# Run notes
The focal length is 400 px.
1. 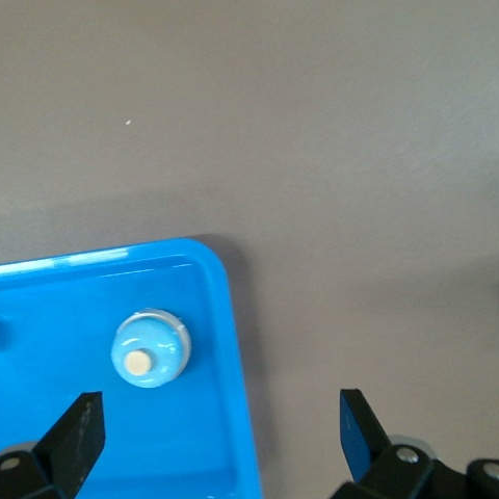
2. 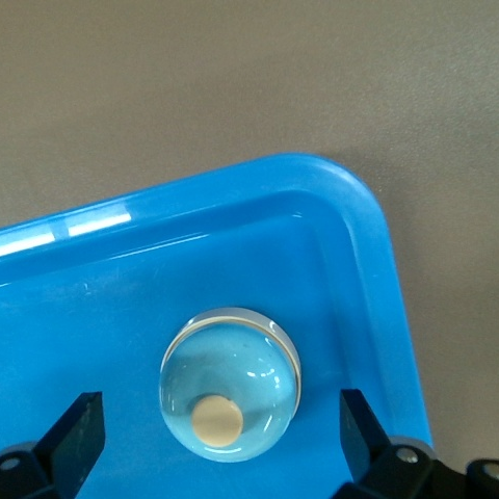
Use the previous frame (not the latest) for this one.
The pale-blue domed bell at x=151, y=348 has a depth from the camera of 12.4 inches.
